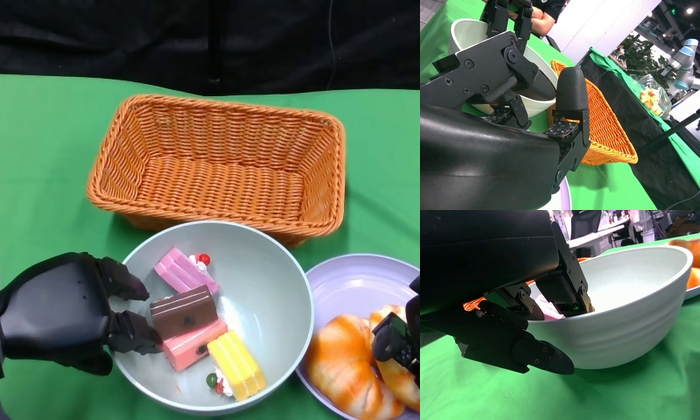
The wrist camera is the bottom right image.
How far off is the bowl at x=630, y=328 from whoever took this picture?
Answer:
That's 4.7 inches.
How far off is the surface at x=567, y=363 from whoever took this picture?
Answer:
That's 4.4 inches.
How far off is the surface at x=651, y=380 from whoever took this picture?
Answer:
That's 6.5 inches.
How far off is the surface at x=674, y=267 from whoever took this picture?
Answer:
That's 6.8 inches.
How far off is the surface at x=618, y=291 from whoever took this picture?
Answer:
That's 9.9 inches.
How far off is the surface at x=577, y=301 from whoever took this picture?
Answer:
That's 5.1 inches.
